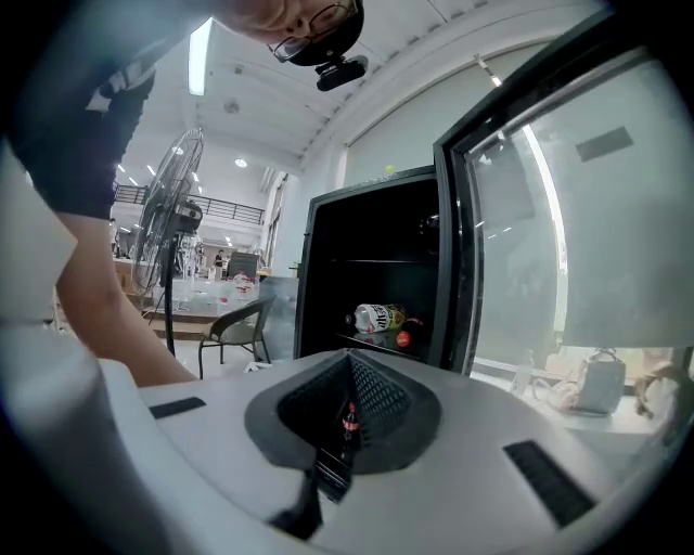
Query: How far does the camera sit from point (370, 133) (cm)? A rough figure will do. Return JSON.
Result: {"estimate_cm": 154}
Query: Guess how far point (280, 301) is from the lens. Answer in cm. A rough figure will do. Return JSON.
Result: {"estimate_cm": 149}
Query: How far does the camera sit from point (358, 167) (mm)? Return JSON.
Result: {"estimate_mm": 1652}
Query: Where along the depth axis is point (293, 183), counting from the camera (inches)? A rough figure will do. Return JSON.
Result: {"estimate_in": 118}
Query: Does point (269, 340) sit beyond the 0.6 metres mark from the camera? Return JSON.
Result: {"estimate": true}
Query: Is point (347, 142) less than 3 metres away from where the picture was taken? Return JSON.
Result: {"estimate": true}
